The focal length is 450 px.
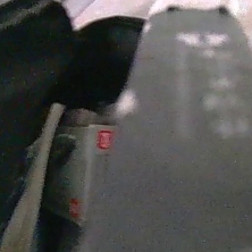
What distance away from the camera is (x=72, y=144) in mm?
318

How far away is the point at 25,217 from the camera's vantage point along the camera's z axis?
0.31 meters

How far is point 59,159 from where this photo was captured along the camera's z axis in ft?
1.06

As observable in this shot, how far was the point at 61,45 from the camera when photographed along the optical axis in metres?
0.31

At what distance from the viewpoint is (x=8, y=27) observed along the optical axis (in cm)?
28.5
